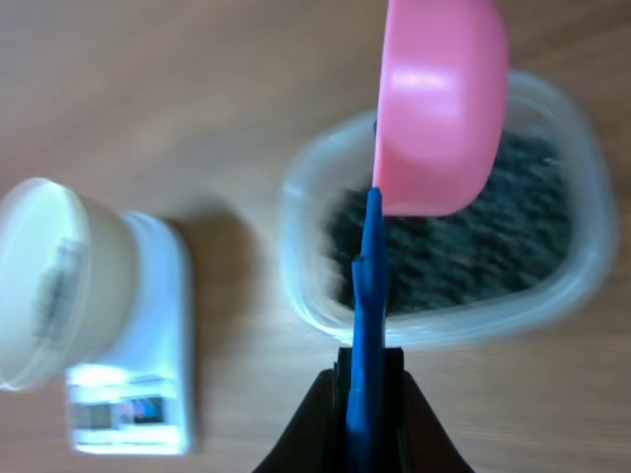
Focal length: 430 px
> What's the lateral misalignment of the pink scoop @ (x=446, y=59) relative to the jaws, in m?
Close to 0.022 meters right.
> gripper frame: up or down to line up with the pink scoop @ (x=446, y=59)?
Go up.
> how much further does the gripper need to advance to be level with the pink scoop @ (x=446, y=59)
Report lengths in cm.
Approximately 5.6 centimeters.
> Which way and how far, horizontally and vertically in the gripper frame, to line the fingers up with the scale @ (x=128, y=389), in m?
Move 0.215 meters left and 0.210 meters down.
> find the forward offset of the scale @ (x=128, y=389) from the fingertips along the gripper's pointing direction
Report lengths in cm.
About 21.2 centimeters along the axis.
